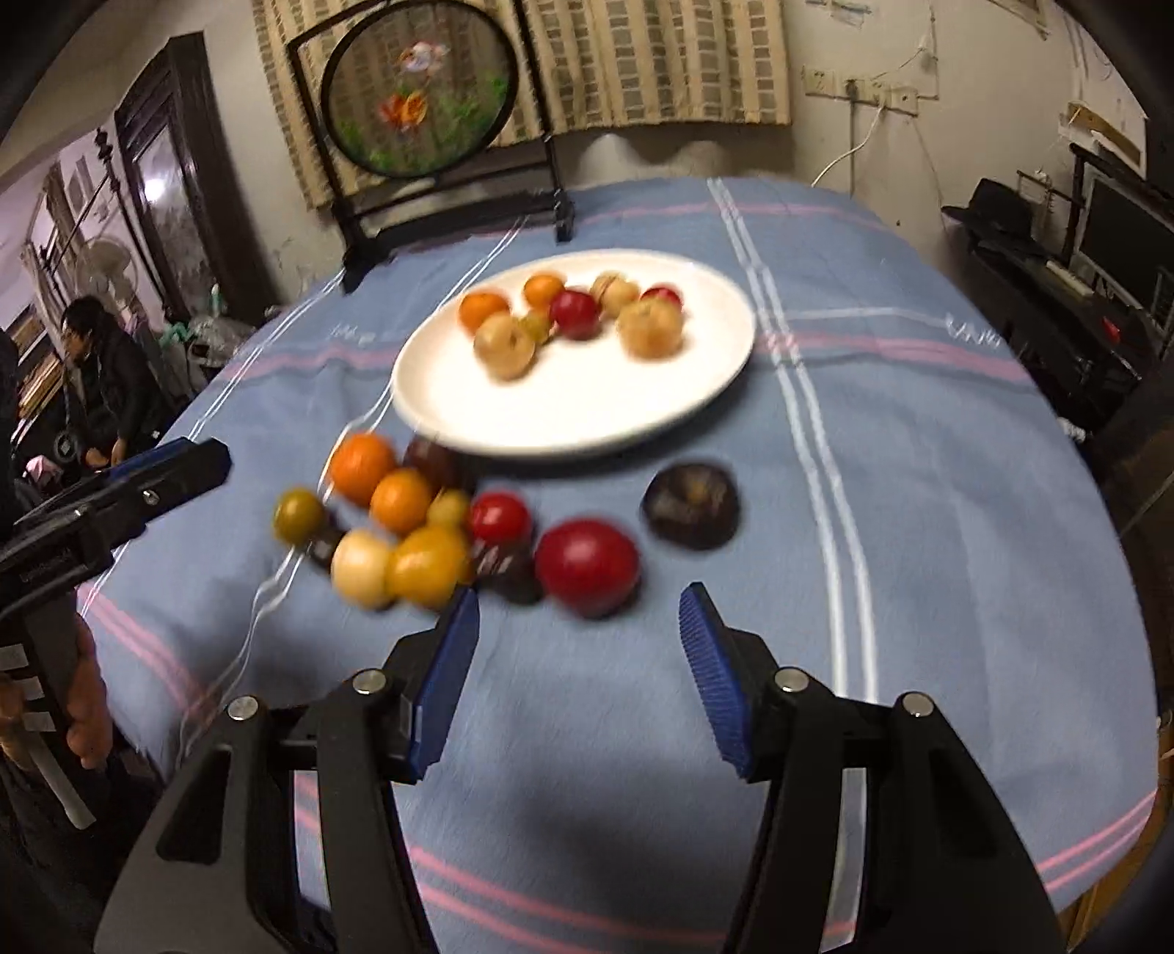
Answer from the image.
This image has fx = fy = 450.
Suppose someone stood far beyond both objects, looking straight back toward the camera. Which would be nearer to them, the large red fruit located at (588, 564) or the dark fruit located at (572, 310)? Answer: the dark fruit
If a ripple spread out evenly in all directions from the camera, which object would it pass second, the dark fruit located at (572, 310) or the large red fruit located at (588, 564)? Answer: the dark fruit
